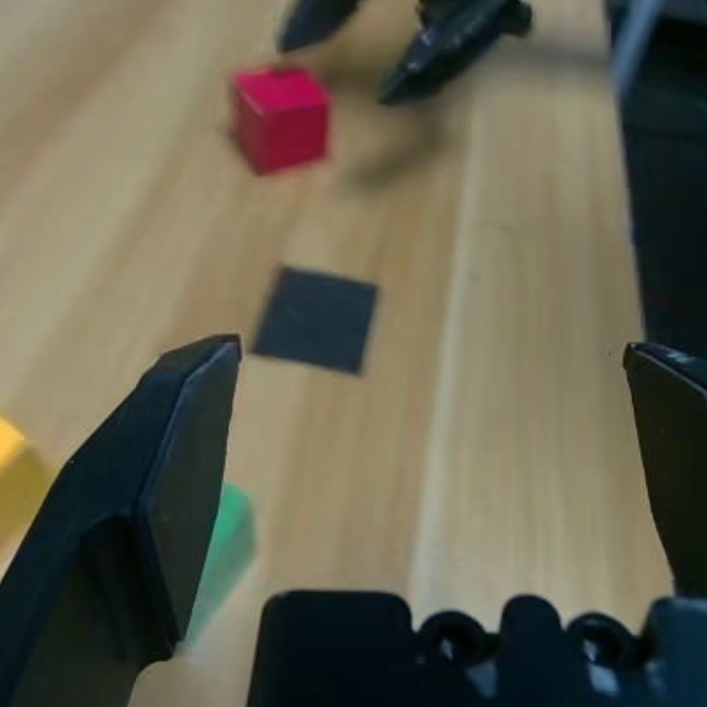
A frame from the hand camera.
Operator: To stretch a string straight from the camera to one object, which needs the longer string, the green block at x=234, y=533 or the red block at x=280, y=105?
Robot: The red block.
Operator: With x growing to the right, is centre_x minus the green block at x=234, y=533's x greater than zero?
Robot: Yes.
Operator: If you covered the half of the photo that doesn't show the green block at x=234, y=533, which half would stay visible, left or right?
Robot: Left.
